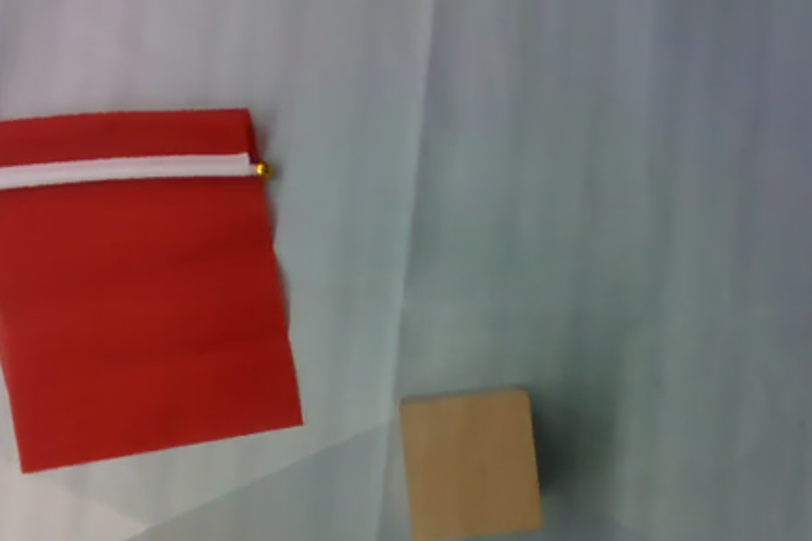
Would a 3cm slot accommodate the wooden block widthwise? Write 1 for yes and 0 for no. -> 0
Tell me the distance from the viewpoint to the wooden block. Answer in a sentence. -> That's 37.0cm.
